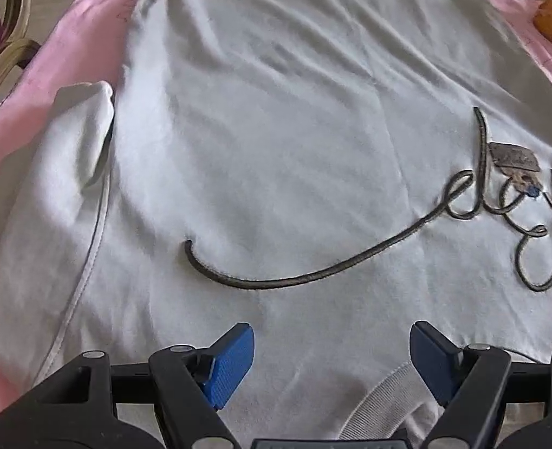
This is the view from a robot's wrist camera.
Is it the point at (325, 228) or the point at (350, 130) that's closer to the camera?
Answer: the point at (325, 228)
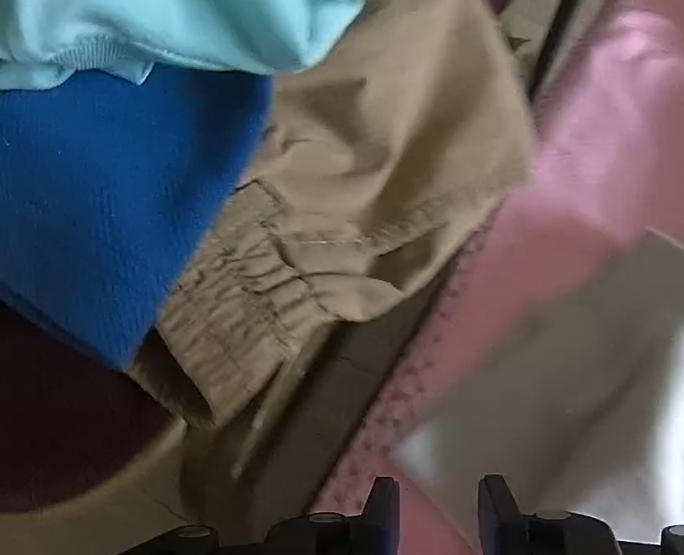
Is it the point at (613, 502) or the point at (426, 76) that's closer to the camera?
Answer: the point at (613, 502)
